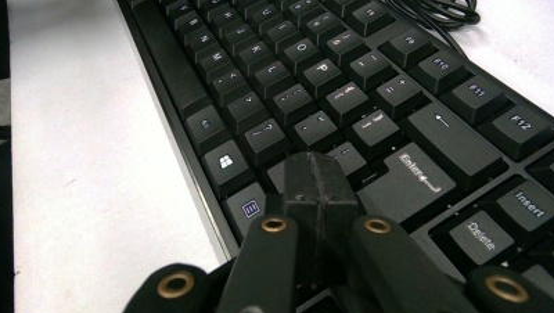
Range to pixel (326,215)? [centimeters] The camera sees pixel (326,215) at a depth of 7.3cm.
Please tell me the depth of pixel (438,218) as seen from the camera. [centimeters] Pixel (438,218) lies at roughly 10.0cm from the camera.
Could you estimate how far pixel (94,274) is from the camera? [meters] The depth of pixel (94,274) is 0.129m.
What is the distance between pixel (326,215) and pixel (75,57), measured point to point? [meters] The straight-line distance between pixel (326,215) and pixel (75,57) is 0.226m.
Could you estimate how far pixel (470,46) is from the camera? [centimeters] Along the camera's viewing axis, pixel (470,46) is 15.6cm out.
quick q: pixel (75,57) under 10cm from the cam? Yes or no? no
